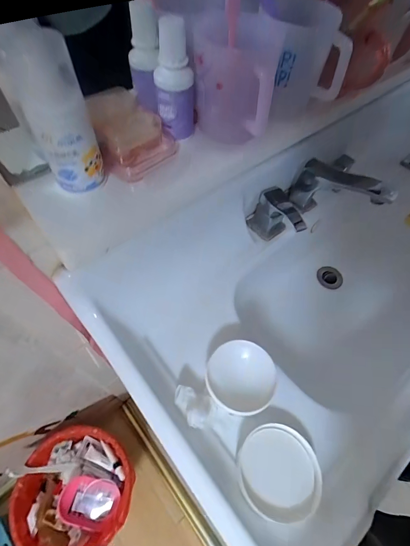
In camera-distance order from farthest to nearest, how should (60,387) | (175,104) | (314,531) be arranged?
1. (60,387)
2. (314,531)
3. (175,104)

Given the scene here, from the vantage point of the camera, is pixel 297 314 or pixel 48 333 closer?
pixel 48 333

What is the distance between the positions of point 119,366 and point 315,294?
0.489 meters

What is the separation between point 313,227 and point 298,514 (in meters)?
0.520

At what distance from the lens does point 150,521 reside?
0.987 m

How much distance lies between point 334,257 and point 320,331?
0.179 metres

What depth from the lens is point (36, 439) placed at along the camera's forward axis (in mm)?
856

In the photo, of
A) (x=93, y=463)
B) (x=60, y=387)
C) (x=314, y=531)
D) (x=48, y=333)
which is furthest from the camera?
(x=93, y=463)

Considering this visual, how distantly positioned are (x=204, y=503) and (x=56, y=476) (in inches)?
27.71

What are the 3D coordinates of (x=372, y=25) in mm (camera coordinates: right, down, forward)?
(181, -268, 322)

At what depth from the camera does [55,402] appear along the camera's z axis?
0.775 metres

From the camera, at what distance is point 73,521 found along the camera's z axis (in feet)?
2.510

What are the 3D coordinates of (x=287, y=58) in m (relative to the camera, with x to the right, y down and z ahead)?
(0.085, -0.223, 0.309)

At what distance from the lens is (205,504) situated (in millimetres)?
351

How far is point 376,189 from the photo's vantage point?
0.575m

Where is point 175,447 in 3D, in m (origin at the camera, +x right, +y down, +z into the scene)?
(-0.037, 0.219, 0.372)

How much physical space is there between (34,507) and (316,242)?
959mm

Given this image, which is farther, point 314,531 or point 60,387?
point 60,387

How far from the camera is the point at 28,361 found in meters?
0.551

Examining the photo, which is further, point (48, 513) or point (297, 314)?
point (48, 513)

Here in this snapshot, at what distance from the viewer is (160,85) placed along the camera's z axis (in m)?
0.274

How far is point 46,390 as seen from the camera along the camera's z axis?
0.700 m

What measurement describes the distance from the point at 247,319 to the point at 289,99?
0.441 meters
